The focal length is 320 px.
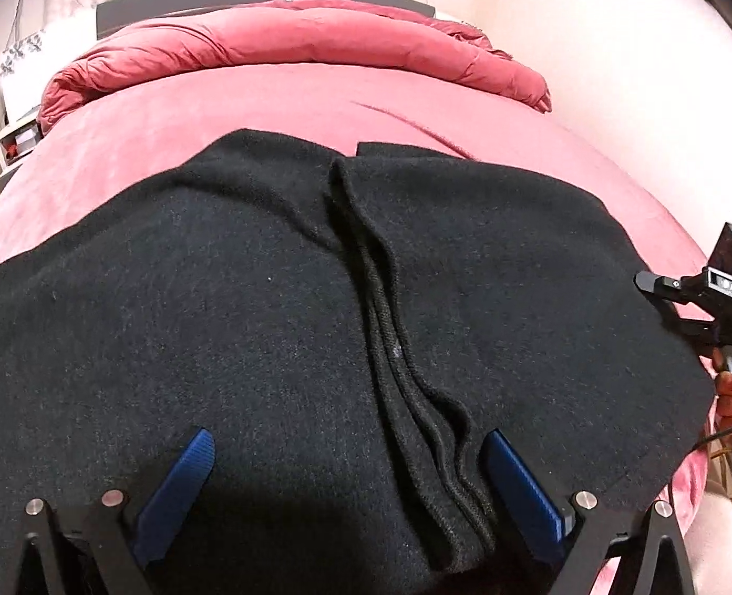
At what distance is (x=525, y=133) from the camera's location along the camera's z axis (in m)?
0.56

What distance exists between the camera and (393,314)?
0.14 metres

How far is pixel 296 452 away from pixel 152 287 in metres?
0.10

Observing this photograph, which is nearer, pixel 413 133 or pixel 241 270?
pixel 241 270

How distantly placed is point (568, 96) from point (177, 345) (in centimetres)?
232.9

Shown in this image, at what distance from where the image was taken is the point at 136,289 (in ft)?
0.42

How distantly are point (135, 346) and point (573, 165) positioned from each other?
712mm

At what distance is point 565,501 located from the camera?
6.3 cm

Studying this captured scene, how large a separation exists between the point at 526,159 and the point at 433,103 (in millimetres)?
211

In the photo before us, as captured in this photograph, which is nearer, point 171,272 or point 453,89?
point 171,272

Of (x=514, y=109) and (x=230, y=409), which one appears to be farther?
(x=514, y=109)

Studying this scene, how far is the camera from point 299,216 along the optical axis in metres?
0.17

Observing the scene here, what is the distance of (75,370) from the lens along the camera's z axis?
9.7 centimetres

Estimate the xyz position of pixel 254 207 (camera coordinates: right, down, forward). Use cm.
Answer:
(-6.0, -5.0, 16.6)

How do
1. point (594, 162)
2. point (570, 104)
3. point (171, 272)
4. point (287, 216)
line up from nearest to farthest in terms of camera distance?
point (171, 272), point (287, 216), point (594, 162), point (570, 104)

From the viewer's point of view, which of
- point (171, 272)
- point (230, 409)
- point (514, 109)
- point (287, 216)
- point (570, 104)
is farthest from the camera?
point (570, 104)

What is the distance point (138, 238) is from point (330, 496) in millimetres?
162

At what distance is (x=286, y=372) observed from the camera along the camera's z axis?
0.12 meters

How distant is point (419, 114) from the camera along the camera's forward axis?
42.1cm

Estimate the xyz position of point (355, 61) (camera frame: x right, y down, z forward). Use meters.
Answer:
(-0.017, -0.623, 0.684)

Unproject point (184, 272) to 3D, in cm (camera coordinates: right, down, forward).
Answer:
(-8.6, -1.4, 13.6)

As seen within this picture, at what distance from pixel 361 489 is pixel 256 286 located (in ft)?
0.31

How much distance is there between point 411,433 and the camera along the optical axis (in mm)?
112
